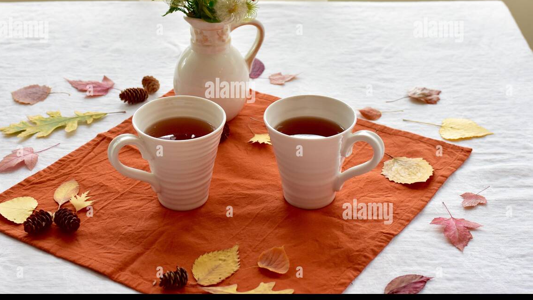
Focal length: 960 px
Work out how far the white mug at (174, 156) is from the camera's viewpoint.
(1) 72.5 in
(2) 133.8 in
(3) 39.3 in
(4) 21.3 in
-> 3
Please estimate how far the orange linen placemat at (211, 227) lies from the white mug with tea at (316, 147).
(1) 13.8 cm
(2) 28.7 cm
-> 1
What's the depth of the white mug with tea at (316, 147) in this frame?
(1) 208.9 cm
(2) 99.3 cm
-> 2
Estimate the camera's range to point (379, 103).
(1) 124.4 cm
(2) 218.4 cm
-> 1
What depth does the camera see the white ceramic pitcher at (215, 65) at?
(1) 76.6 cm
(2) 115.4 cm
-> 2
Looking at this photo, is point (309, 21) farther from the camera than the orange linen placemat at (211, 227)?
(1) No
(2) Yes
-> 2
